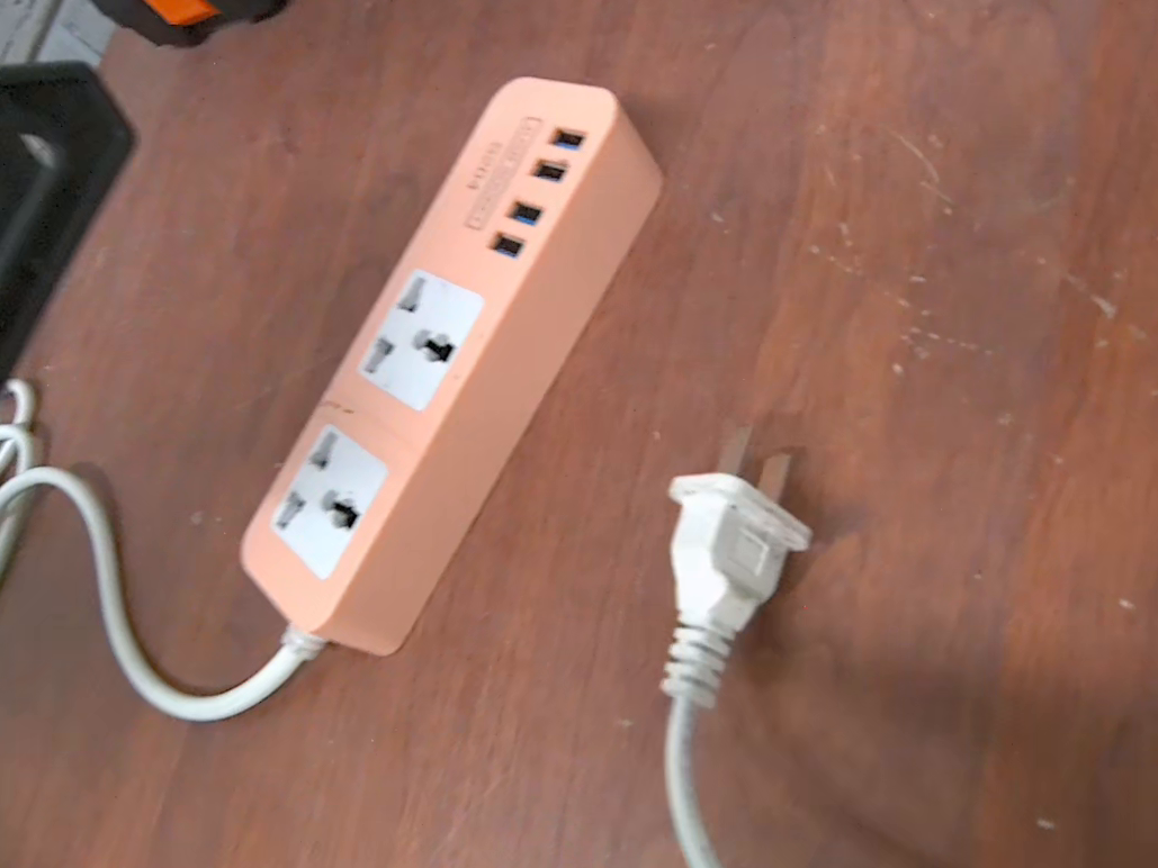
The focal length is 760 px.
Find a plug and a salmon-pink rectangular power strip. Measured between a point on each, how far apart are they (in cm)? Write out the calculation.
Plug: pixel (732, 543), depth ≈ 15.5 cm
Salmon-pink rectangular power strip: pixel (551, 187), depth ≈ 20.2 cm
Difference across the image ≈ 9.3 cm
Depth difference = 20.2 - 15.5 = 4.7 cm
Distance = √(difference across the image² + depth difference²) = √(9.3² + 4.7²) = 10.4 cm
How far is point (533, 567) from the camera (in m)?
0.21
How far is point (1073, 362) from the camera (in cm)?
15.0
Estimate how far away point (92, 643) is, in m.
0.32
